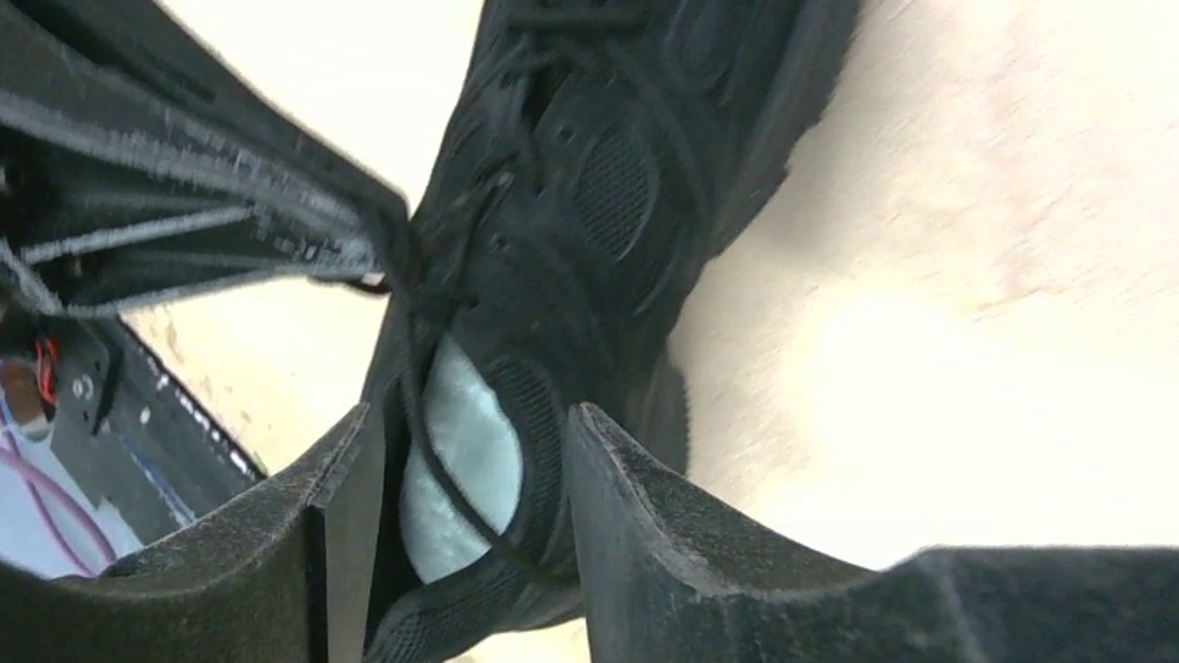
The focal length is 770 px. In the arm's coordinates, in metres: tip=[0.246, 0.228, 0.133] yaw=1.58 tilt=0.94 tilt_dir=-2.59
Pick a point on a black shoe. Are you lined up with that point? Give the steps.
Black shoe: at (667, 27)
Where the gripper would land if lowered vertically: (570, 385)
Gap right in the image ~ 0.015 m
Gap up in the image ~ 0.083 m
Image right, in the arm's axes = (cos(yaw), sin(yaw)) = (cos(1.58), sin(1.58)) = (-0.009, 1.000)
Image up, in the arm's axes = (-sin(yaw), cos(yaw)) = (-1.000, -0.009)
Move = gap right * image right + gap up * image up = 0.015 * (-0.009, 1.000) + 0.083 * (-1.000, -0.009) = (-0.083, 0.014) m
Goal = tip + move = (0.246, 0.228) + (-0.083, 0.014) = (0.163, 0.242) m
Length of the move = sqrt((-0.083)**2 + 0.014**2) = 0.084 m
Lined up (within 0.02 m)? 0.084 >= 0.02, so no
